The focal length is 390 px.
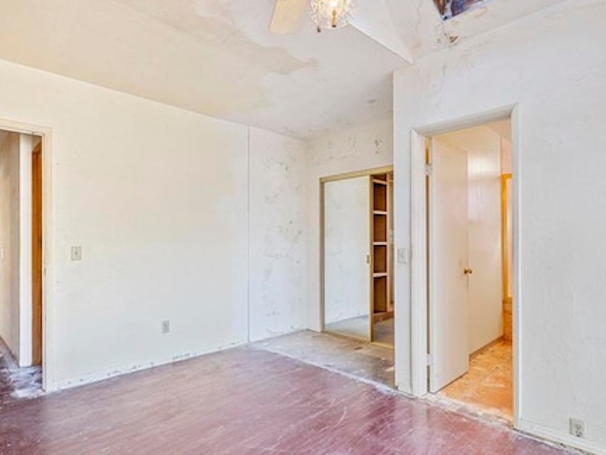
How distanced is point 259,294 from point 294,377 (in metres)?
1.47

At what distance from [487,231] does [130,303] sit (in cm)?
373

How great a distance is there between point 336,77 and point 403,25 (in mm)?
709

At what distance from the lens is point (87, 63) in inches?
122

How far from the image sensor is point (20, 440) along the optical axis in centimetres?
244

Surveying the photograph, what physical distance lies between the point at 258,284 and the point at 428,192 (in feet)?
8.18

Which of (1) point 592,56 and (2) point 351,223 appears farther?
(2) point 351,223

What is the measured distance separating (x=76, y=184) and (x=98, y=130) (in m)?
0.51

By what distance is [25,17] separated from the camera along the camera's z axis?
2541 mm

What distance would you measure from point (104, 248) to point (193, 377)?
1.39 metres

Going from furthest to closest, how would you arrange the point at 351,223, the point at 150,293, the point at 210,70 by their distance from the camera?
the point at 351,223 → the point at 150,293 → the point at 210,70

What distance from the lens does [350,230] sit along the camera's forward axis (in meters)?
6.15

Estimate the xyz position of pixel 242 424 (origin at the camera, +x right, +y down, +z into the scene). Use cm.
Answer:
(-39, 131, 255)

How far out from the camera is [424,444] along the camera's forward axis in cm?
222

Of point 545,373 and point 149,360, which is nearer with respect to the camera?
point 545,373

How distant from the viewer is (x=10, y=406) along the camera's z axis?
2945 millimetres

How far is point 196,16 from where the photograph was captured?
2520mm

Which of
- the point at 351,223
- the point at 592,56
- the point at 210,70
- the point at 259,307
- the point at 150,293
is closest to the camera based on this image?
the point at 592,56

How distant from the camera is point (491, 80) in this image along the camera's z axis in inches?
99.3

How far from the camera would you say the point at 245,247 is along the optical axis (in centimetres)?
459

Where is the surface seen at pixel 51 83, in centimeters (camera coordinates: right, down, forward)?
(-201, -115, 330)

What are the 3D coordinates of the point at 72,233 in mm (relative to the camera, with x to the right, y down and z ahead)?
(-1926, 55, 3393)

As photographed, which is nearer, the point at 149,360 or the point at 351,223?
the point at 149,360
